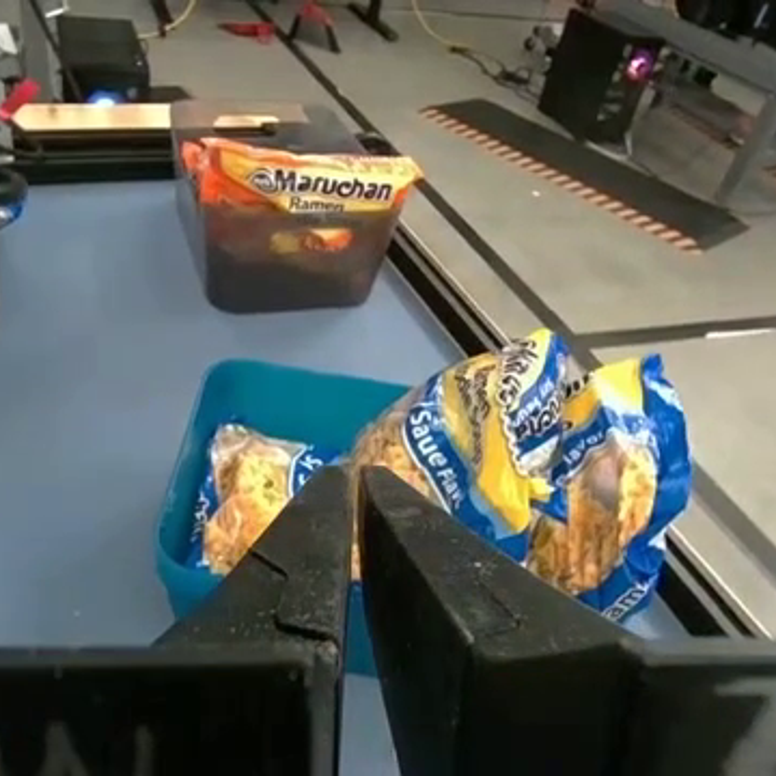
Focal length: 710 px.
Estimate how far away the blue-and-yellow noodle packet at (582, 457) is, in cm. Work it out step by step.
True size ≈ 10.4 cm
Endpoints: (438, 374), (675, 512)
Size in pixels = √((675 - 438)² + (512 - 374)²) = 274 px
Distance = focal length · true size / size in pixels = 710 · 10.4 / 274 = 26.9 cm
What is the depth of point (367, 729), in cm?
28.6
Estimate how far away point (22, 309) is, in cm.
46.1
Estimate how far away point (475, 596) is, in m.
0.066
